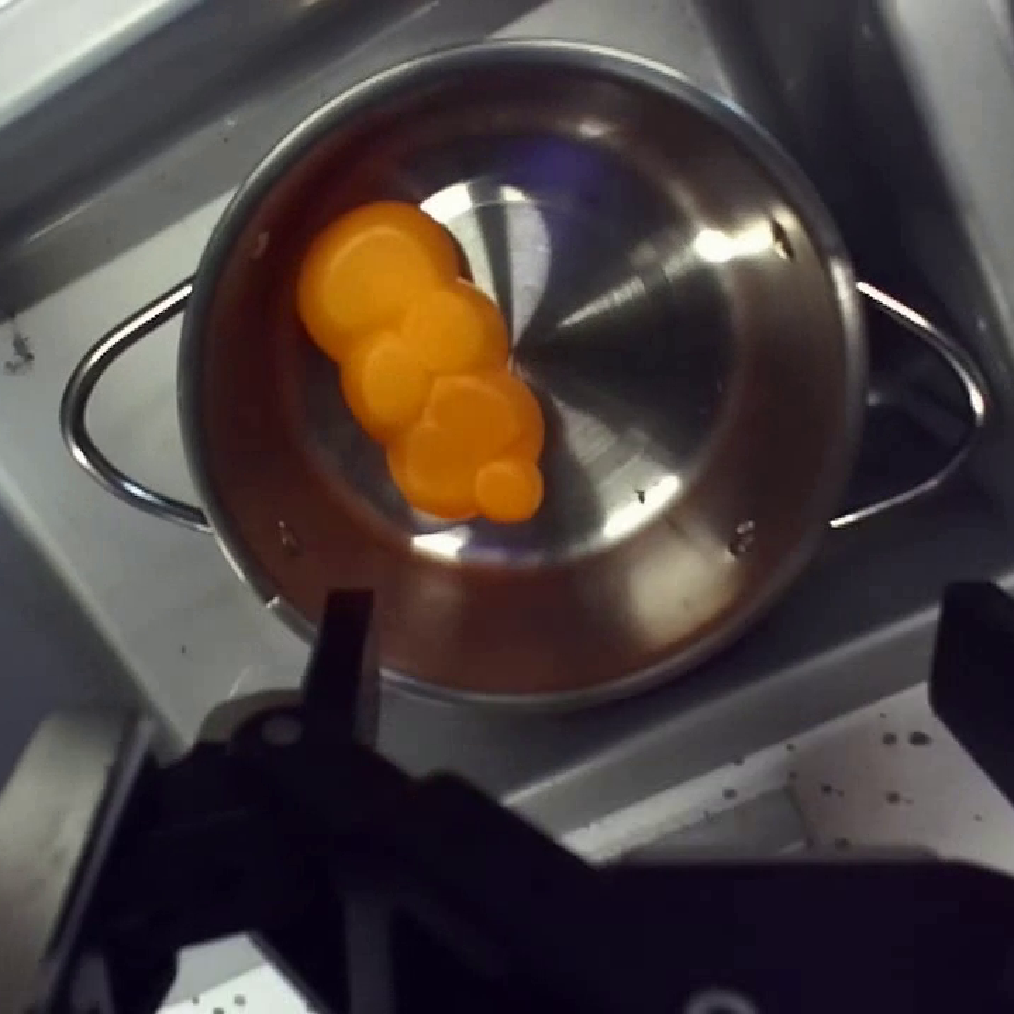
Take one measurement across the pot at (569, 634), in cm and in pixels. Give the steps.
Physical size ≈ 12.3 cm
Opposite edges: (179, 371), (865, 371)
Size in the image = 865 − 179 = 686 px
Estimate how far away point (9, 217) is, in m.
0.221
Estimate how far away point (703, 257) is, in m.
0.190
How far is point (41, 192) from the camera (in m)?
0.216
